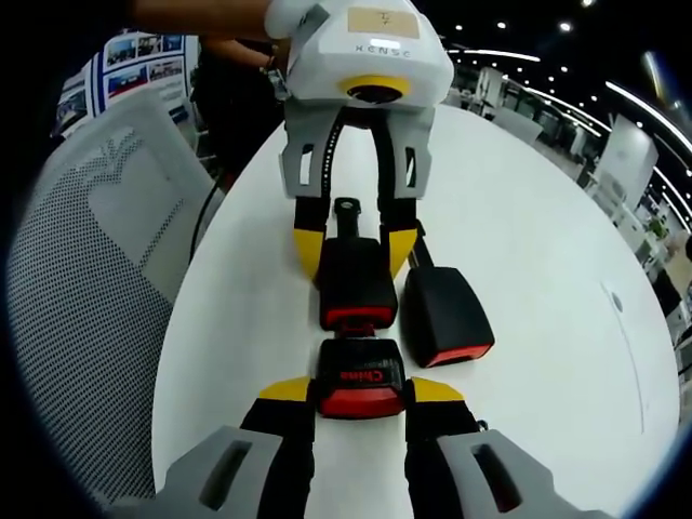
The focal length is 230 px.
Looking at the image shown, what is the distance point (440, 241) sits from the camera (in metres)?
0.236

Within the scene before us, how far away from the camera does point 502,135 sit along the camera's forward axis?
0.790 meters

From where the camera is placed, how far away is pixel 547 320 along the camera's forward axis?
0.177 metres

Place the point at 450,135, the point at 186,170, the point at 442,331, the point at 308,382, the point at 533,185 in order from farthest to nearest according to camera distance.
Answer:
the point at 450,135, the point at 533,185, the point at 186,170, the point at 442,331, the point at 308,382

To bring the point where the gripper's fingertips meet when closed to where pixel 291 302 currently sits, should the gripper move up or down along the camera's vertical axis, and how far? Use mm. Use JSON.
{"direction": "up", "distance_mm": 35}

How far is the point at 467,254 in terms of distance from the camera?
0.745ft

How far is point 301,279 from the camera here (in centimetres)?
19.1

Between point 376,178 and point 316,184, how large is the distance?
7.73 inches

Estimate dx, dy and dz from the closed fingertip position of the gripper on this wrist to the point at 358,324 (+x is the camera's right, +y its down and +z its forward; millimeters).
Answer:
(-1, -24, 25)

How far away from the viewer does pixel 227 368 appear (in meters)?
0.135

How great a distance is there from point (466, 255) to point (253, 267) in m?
0.215

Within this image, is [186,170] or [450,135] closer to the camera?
[186,170]

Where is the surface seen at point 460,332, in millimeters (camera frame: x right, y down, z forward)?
(69, 41, 133)

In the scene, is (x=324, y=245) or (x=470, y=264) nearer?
(x=324, y=245)

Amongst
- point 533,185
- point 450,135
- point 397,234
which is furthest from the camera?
point 450,135

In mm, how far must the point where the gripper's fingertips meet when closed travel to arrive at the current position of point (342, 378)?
19

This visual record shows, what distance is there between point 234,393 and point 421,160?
20.6cm

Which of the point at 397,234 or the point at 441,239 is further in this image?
the point at 441,239

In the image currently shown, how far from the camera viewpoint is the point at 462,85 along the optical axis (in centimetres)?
330.0

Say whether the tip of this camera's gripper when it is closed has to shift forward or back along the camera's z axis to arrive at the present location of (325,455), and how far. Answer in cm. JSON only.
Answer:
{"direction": "back", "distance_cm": 1.9}

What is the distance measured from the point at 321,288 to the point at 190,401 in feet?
0.436

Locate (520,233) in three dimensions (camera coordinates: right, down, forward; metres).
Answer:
(0.245, -0.052, 0.269)

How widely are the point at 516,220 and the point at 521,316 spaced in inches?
7.41

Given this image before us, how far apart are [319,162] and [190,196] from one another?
0.197m

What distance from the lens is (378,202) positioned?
164 millimetres

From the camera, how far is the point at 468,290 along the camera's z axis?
0.157 meters

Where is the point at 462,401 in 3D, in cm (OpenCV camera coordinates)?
(4.5, 5.5, 7.5)
